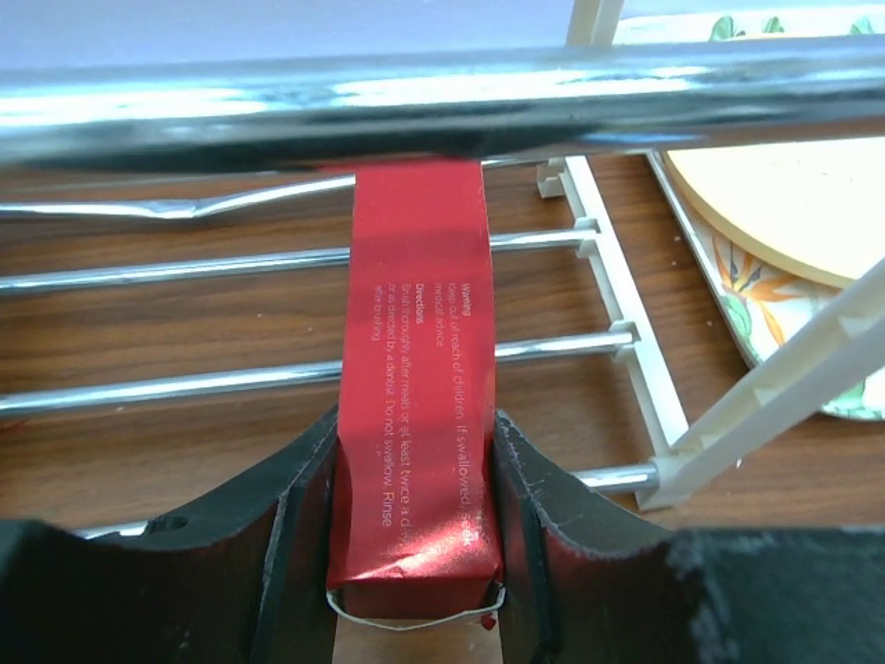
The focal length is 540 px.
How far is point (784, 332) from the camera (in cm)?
25.8
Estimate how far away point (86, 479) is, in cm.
21.4
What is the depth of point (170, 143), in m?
0.077
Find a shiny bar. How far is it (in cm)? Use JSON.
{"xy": [443, 96], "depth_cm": 7.8}
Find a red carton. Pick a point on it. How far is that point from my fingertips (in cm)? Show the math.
Where the fingertips would meet: pixel (421, 425), depth ≈ 14.8 cm
Red carton: pixel (414, 346), depth ≈ 13.7 cm
Ahead = object depth - fingertip depth = 13.7 - 14.8 = -1.1 cm
Right of the fingertips ≈ -0.1 cm
Down from the fingertips ≈ -2.2 cm
Straight-line distance = √(ahead² + right² + down²) = √((-1.1)² + (-0.1)² + (-2.2)²) = 2.5 cm
